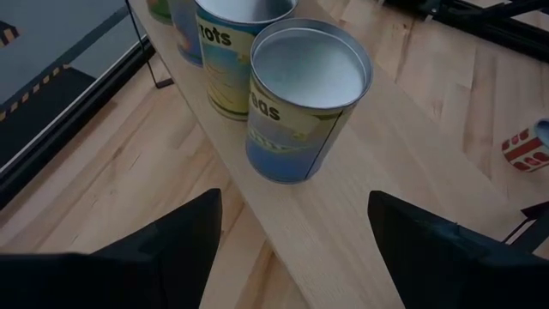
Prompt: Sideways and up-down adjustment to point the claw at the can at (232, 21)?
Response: The move is 1.4 inches to the left and 2.9 inches up.

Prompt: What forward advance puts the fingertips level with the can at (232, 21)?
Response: The can at (232, 21): 3.1 inches.

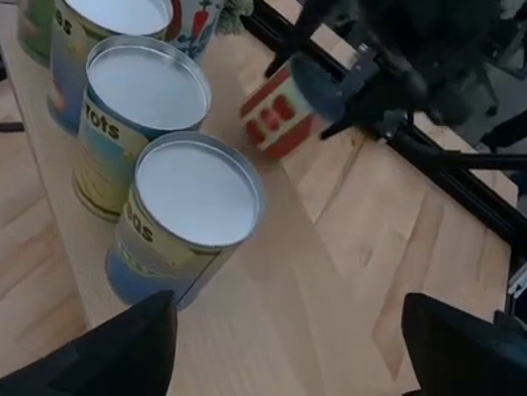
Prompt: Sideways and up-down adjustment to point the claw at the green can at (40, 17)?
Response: The move is 6.4 inches to the left and 4.0 inches up.

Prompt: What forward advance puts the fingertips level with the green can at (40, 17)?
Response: The green can at (40, 17): 9.1 inches.

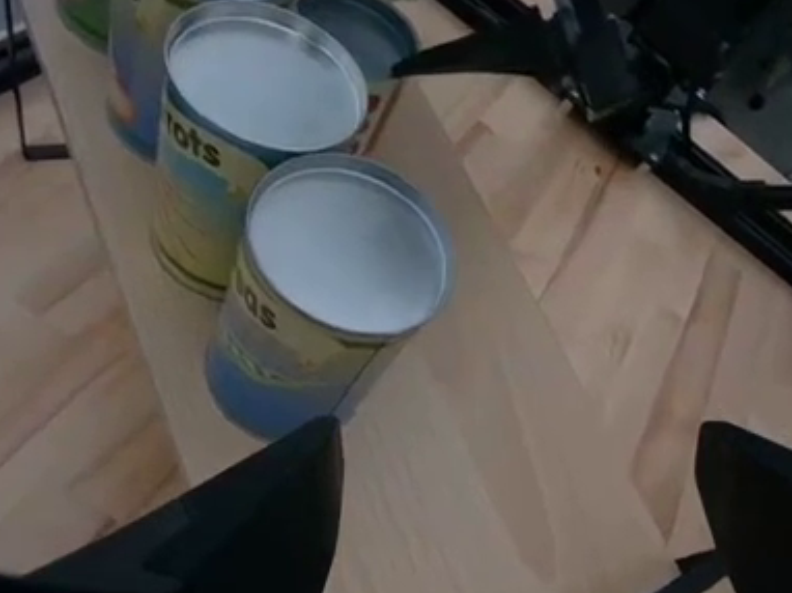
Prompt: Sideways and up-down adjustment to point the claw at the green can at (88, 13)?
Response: The move is 7.3 inches to the left and 3.6 inches up.

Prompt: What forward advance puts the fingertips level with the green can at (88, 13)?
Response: The green can at (88, 13): 9.3 inches.

